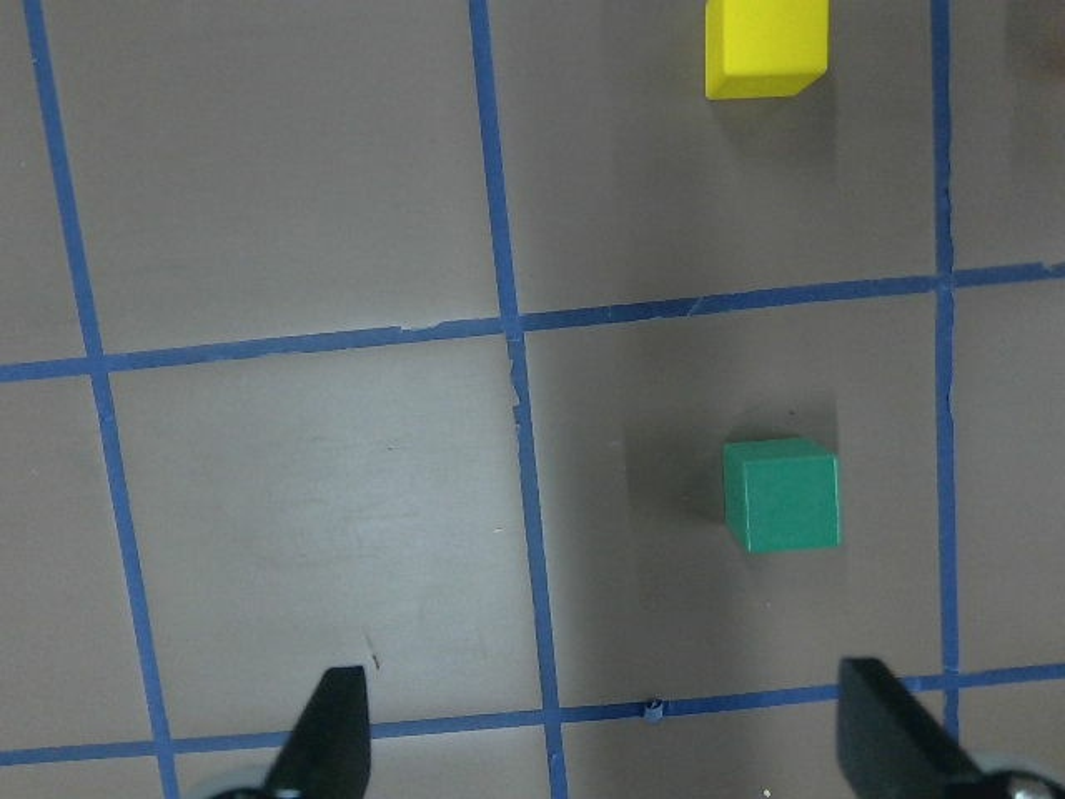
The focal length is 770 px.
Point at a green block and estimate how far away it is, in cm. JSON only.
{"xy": [782, 483], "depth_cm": 39.6}
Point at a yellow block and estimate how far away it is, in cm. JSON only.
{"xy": [767, 45], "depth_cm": 36.5}
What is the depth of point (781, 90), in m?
0.399
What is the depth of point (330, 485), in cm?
44.9
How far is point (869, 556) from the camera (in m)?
0.452
